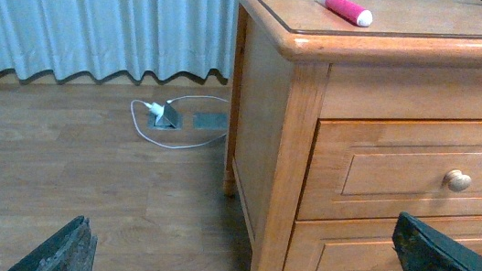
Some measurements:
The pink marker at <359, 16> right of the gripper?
yes
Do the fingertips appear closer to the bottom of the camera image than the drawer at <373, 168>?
yes
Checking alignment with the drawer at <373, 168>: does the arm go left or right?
right
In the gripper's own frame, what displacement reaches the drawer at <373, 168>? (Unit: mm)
right by 200 mm / down by 165 mm / forward by 302 mm
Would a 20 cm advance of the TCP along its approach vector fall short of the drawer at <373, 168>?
yes
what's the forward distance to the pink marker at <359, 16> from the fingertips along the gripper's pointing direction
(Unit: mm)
300 mm
